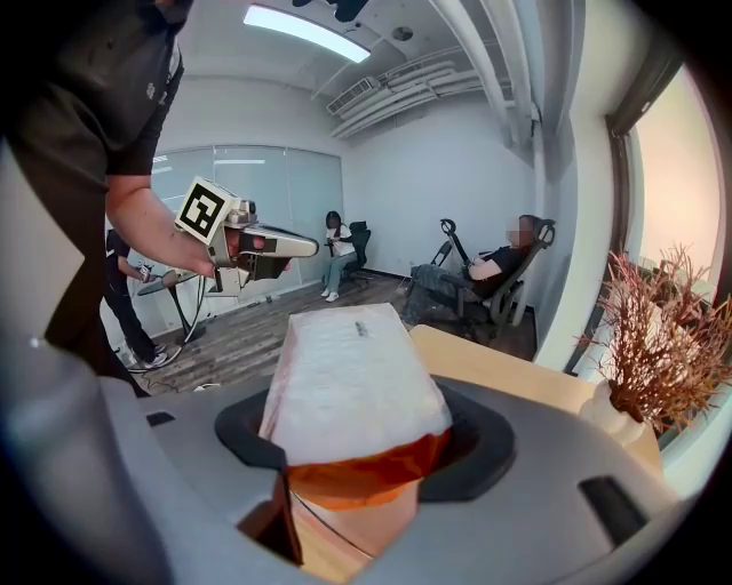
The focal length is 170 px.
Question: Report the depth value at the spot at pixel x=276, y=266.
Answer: Approximately 10.3 inches.

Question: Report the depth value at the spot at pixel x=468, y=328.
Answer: Approximately 54.7 inches.

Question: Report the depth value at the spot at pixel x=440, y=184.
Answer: Approximately 79.5 inches.

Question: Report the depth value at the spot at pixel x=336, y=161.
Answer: Approximately 109.4 inches.

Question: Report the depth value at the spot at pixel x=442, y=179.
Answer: Approximately 78.1 inches.

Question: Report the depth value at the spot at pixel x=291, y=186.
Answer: Approximately 95.2 inches.

